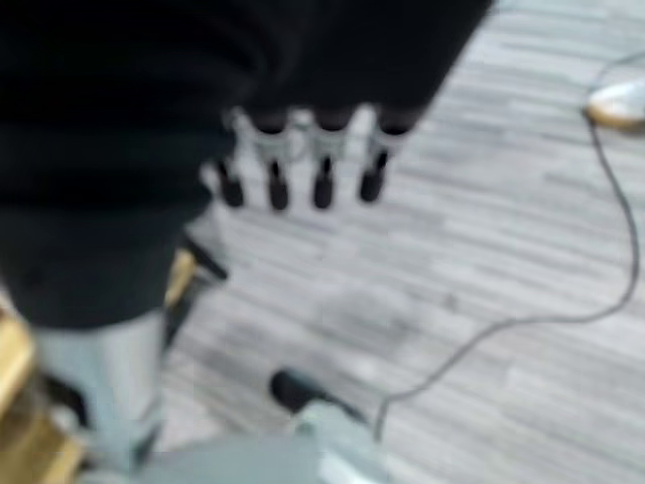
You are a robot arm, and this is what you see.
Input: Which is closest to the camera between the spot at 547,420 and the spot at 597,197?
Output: The spot at 547,420.
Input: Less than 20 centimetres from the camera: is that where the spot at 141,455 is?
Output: Yes.
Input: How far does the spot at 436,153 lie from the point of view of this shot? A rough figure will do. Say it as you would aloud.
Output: Seventy-eight centimetres.
